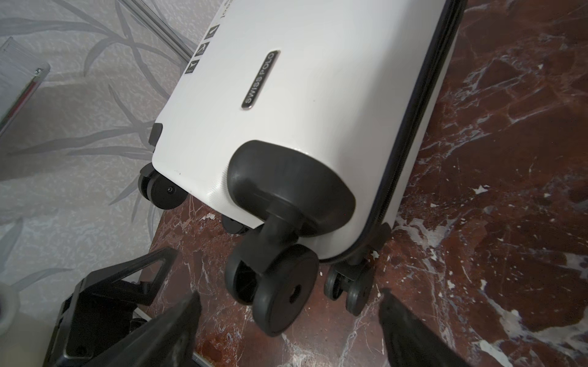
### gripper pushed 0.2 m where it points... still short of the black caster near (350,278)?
No

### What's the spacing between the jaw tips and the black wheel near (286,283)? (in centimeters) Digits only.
3.2

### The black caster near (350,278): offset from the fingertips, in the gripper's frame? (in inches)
right: 2.9, down: 4.2 and forward: 4.1

